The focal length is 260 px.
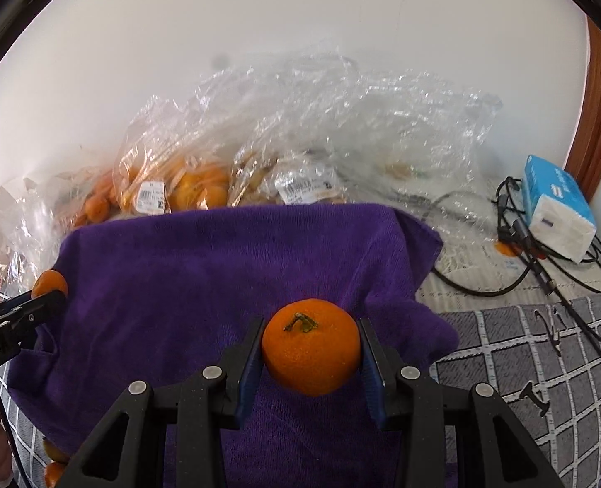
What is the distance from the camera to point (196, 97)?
0.22 metres

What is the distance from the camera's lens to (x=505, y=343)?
126 millimetres

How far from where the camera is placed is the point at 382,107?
20.9cm

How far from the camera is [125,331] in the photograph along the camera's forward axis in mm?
159

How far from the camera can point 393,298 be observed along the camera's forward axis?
0.13 m

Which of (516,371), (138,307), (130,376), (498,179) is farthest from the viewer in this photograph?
(498,179)

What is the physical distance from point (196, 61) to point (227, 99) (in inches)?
3.60

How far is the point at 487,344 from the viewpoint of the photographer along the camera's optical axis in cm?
13.0

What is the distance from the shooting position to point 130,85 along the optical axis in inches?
10.02

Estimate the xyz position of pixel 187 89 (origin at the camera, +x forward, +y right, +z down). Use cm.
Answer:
(26.6, -14.9, -20.3)

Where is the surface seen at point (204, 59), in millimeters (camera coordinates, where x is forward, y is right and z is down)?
(240, -121, -230)

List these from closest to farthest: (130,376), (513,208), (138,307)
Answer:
(130,376) < (138,307) < (513,208)

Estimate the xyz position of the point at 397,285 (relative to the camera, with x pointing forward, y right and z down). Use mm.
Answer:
(139, 56, 24)

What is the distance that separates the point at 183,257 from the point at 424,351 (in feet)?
0.64

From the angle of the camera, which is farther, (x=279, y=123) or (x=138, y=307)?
(x=279, y=123)

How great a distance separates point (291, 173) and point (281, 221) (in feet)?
0.17

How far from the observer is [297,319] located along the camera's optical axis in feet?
0.30

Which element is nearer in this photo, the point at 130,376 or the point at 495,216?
the point at 130,376

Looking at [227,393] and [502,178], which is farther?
[502,178]

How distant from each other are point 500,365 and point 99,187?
0.48 m

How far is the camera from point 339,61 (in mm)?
227

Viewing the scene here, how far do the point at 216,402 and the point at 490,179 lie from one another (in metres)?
0.40

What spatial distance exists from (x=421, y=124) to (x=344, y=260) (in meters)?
0.15
